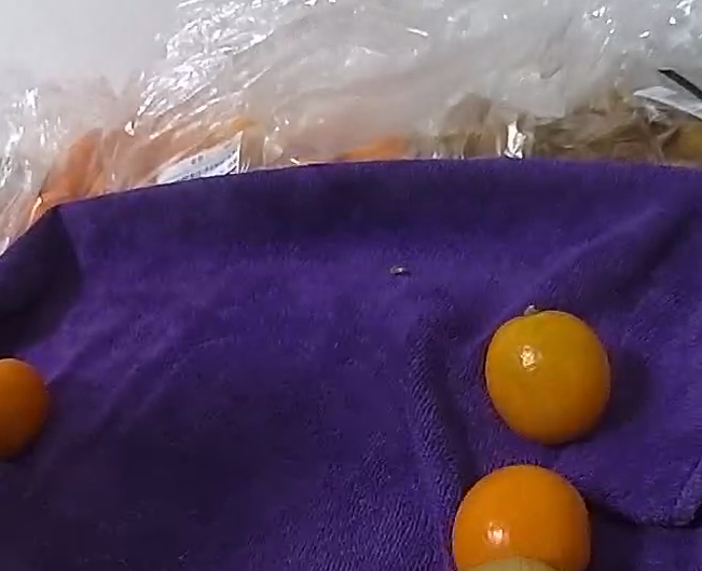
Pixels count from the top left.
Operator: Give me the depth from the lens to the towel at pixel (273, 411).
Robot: 21 cm
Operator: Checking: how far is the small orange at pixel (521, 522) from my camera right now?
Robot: 12 cm
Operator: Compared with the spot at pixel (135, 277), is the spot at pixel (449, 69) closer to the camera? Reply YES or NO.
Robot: YES
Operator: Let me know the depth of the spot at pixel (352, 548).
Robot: 16 cm
